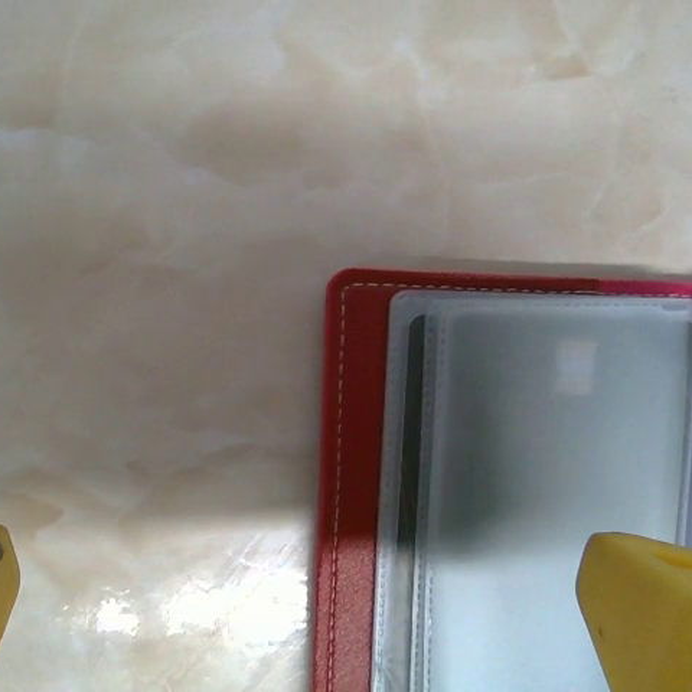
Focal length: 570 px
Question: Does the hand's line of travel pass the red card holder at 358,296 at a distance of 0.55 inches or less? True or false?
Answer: False.

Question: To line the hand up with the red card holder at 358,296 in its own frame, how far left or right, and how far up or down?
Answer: Shift 1.2 centimetres to the right and 3.1 centimetres up.

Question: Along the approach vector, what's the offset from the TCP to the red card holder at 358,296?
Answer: Something like 4.1 centimetres.

